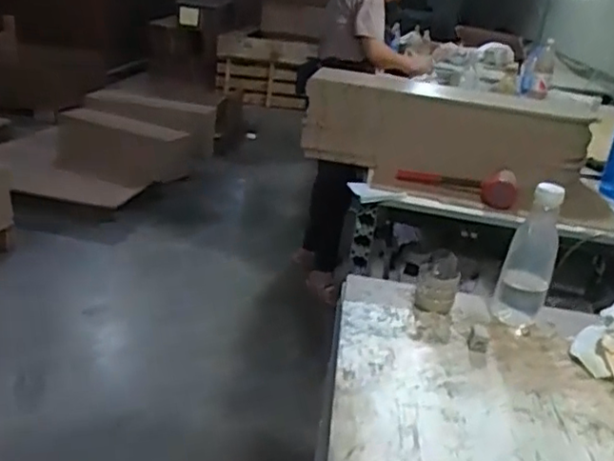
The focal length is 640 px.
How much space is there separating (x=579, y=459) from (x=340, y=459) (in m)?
0.285

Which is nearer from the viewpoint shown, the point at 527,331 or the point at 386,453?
the point at 386,453

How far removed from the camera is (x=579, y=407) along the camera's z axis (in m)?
0.841

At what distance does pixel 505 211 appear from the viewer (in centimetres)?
167.6

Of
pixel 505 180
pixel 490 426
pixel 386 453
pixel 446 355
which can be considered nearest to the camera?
pixel 386 453

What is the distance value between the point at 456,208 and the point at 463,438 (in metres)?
1.038

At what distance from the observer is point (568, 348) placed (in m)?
0.970

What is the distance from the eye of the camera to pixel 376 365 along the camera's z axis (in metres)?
0.865

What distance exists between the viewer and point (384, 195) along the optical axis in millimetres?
1736

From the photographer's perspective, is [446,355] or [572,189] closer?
[446,355]

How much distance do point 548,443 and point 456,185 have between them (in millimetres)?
1030

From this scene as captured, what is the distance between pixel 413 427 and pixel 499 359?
23.2cm

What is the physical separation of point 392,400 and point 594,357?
0.346 m

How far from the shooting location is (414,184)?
1721mm

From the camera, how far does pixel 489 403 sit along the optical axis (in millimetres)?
820

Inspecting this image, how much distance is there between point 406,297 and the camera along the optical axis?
42.25 inches

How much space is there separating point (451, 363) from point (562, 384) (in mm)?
155

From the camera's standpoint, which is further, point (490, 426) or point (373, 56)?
point (373, 56)

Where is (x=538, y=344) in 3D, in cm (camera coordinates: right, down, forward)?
(35.6, 17.5, 98.2)

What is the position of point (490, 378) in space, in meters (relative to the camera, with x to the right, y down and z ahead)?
(0.251, 0.202, 0.874)

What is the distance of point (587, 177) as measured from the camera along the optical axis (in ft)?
6.554

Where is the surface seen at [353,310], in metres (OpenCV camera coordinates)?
(0.073, 0.125, 1.001)

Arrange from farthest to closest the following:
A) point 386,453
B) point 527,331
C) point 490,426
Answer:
point 527,331 → point 490,426 → point 386,453
